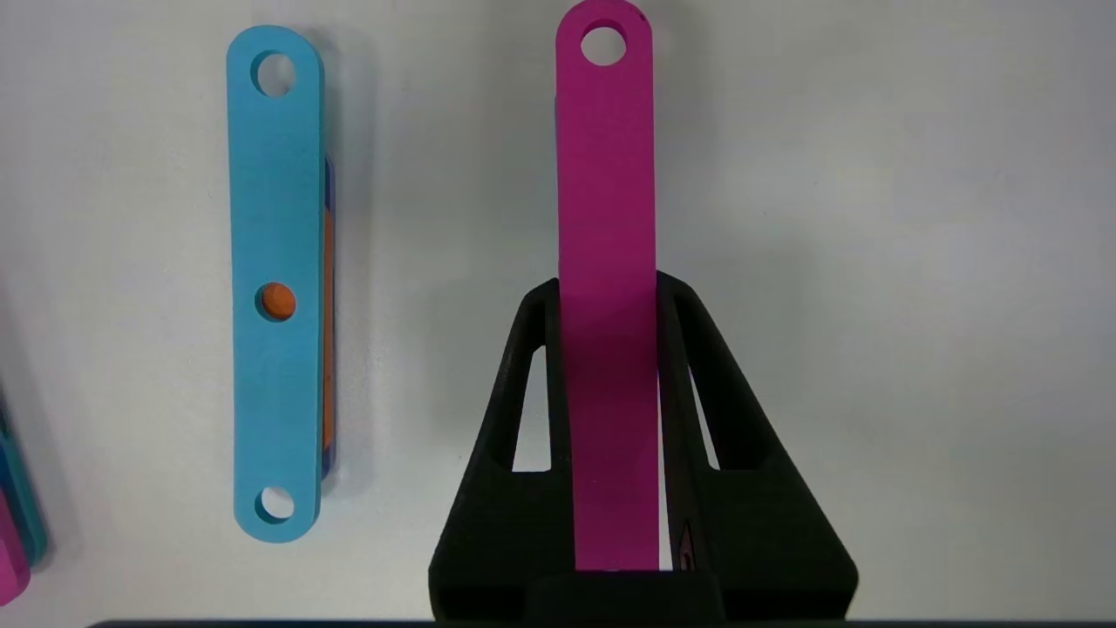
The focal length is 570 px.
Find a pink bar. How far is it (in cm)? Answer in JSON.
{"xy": [604, 174], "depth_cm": 12.1}
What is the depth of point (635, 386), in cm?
12.6
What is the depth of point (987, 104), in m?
0.141
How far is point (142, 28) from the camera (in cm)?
13.1
